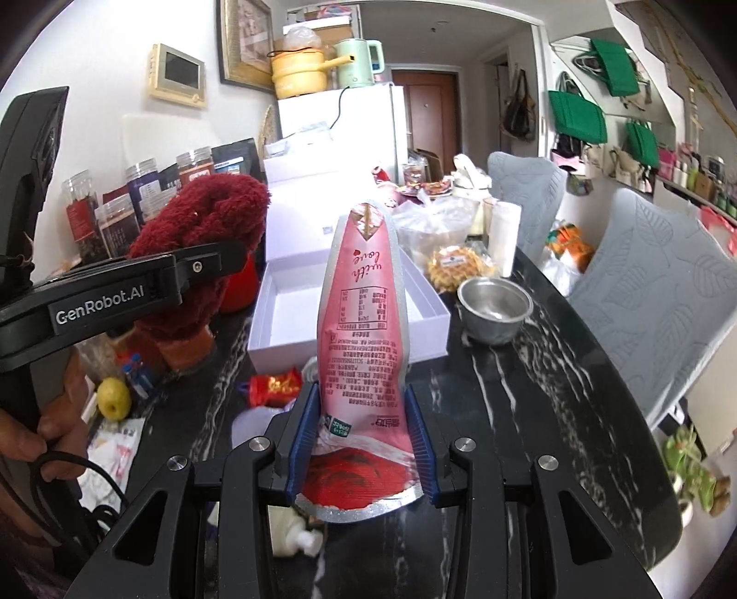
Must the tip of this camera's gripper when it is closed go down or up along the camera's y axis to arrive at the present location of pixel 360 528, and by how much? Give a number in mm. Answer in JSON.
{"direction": "down", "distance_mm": 133}

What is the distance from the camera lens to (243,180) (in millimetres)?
142

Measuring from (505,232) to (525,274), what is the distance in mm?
102

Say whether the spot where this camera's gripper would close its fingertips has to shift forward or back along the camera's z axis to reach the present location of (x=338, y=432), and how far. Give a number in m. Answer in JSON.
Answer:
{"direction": "back", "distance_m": 0.019}

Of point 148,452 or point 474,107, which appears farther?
point 474,107

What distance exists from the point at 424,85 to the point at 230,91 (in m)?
3.452

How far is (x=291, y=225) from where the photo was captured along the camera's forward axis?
1.596ft

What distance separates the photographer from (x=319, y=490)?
9.6 centimetres

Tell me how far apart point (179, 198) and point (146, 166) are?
0.335m

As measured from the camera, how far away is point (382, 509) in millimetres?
90

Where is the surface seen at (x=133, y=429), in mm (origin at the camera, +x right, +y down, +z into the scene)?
(-288, 144, 249)

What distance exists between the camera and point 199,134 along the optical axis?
0.555 metres

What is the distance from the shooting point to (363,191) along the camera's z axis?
52.6cm

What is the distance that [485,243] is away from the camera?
0.561m

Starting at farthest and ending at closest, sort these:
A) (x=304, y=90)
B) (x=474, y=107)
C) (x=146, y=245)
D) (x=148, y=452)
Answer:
(x=474, y=107) > (x=304, y=90) > (x=148, y=452) > (x=146, y=245)

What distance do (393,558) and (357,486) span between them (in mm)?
133

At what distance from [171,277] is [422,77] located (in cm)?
425.8

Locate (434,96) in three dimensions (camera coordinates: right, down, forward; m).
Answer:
(0.978, -2.951, 2.927)

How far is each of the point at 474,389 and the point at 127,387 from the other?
0.464 meters

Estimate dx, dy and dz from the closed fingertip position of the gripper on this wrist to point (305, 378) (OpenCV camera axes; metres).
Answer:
(-0.060, 0.030, 0.155)

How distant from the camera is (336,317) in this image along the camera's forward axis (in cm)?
12.5

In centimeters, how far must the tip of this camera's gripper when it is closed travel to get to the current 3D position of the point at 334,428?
2.4

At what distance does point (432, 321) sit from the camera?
29.8 cm

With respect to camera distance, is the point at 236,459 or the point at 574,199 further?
the point at 574,199

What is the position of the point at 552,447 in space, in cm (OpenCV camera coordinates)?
(18.5, 12.9, 20.8)

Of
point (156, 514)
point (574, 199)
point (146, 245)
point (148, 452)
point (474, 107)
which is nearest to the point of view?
point (156, 514)

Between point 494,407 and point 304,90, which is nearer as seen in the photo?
point 494,407
